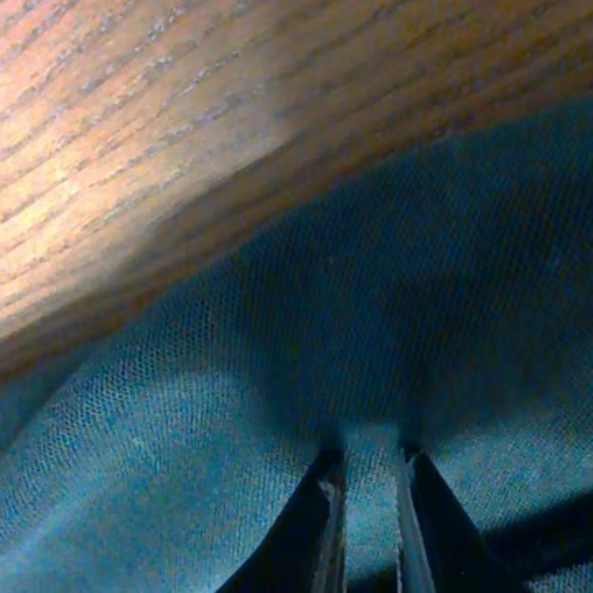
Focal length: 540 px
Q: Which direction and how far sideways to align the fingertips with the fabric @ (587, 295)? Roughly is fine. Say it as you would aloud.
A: Right four centimetres.
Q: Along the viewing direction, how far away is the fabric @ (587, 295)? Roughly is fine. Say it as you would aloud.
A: Nine centimetres.
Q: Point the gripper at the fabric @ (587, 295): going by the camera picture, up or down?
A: Up.
